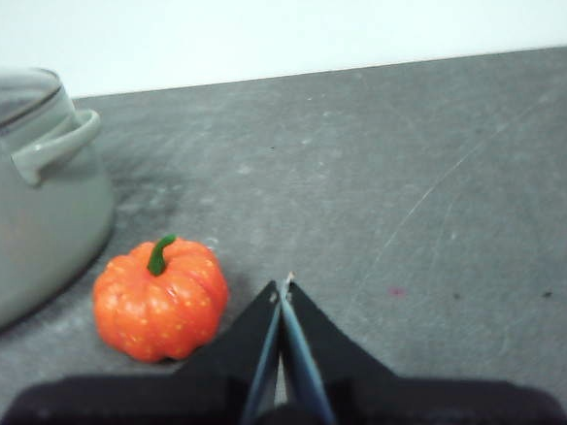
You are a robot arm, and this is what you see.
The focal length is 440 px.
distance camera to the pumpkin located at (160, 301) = 25 cm
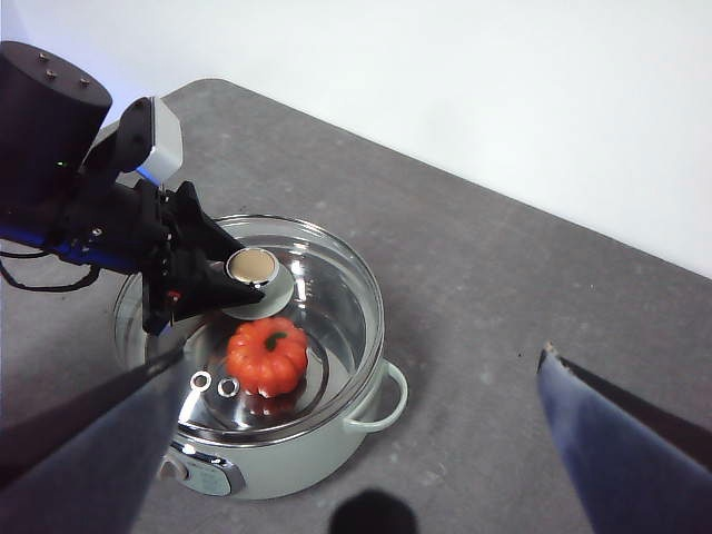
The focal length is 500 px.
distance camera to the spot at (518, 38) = 67 cm
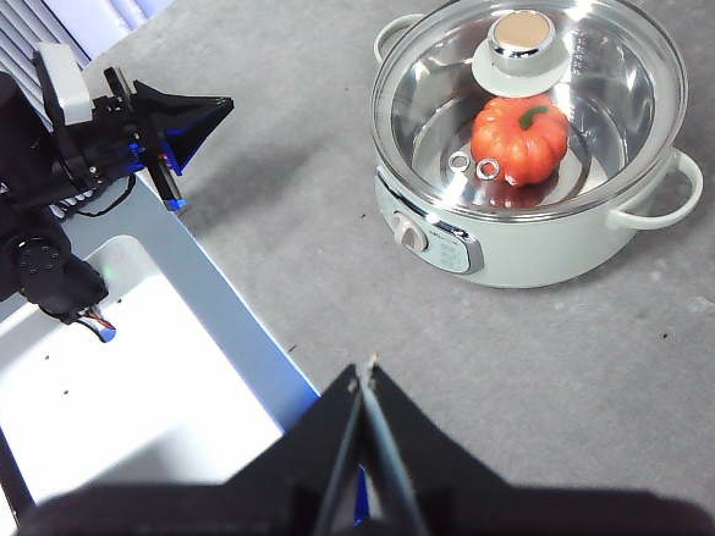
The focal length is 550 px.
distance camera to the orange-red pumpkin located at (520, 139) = 45 cm
